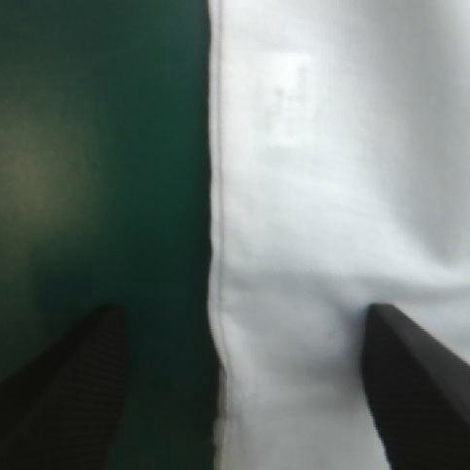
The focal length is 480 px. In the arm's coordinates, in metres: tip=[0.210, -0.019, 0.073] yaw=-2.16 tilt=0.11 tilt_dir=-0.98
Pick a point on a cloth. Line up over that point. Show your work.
Cloth: at (387, 137)
Spot straight below the gripper: (251, 337)
Error right in the picture ≈ 0.035 m
Error up in the picture ≈ 0.047 m
Picture right, in the arm's axes = (cos(yaw), sin(yaw)) = (cos(-2.16), sin(-2.16)) = (-0.556, -0.831)
Picture up, in the arm's axes = (-sin(yaw), cos(yaw)) = (0.831, -0.556)
Move = error right × picture right + error up × picture up = 0.035 × (-0.556, -0.831) + 0.047 × (0.831, -0.556) = (0.020, -0.055) m
New position = tip + move = (0.210, -0.019) + (0.020, -0.055) = (0.230, -0.074) m
Distance to move = √(0.020² + (-0.055)²) = 0.059 m
Already lined up (within 0.02 m)? 0.059 ≥ 0.02, so no
